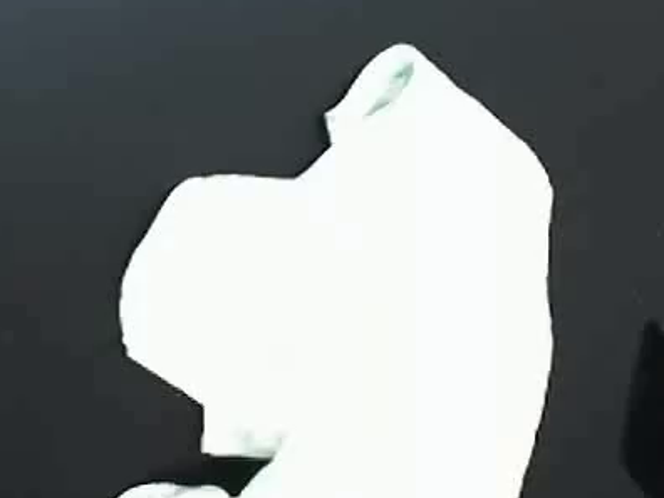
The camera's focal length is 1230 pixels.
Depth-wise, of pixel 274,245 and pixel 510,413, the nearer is pixel 274,245.
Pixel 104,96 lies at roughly 45.0 cm from the camera.
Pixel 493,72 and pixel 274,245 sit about 11.5 cm from each other.
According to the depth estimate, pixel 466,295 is 51.3 cm from the camera.
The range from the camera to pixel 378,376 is 50.3 cm.
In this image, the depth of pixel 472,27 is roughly 50.3 cm.
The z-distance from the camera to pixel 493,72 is 51.2 cm.
